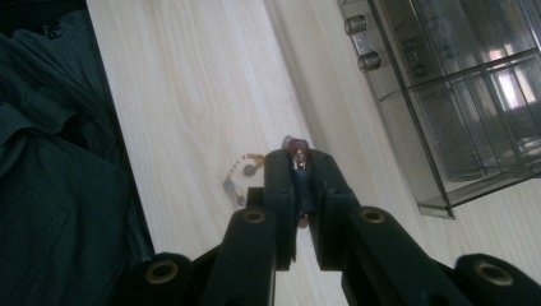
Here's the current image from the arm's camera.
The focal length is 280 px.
Relative to the camera, point (334, 123) sits at a depth of 24.8 centimeters.
The Euclidean distance from point (47, 232) to point (179, 276) measures 28.9 centimeters.
The depth gap between point (179, 276) and the farther point (47, 232) is 20.8 centimeters.
Between point (72, 110) and point (309, 115), the object deeper in the scene is point (72, 110).
From the viewpoint of this photo, point (107, 18) is 23.1 centimeters away.
